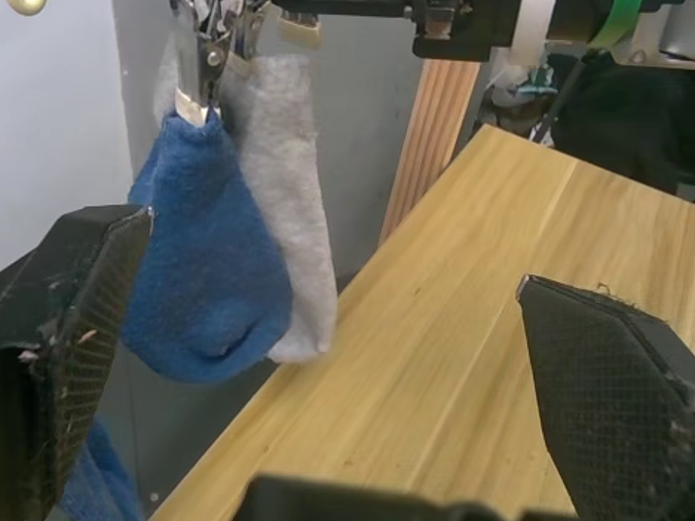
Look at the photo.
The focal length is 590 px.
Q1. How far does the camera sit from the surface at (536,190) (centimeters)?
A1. Depth: 56.5 centimeters.

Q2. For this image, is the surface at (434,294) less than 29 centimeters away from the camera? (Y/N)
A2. N

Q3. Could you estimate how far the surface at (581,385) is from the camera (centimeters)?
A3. It's 9.0 centimeters away.

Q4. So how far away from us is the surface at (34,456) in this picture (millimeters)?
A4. Roughly 67 millimeters from the viewpoint.

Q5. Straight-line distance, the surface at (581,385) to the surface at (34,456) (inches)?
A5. Best guess: 3.0 inches.

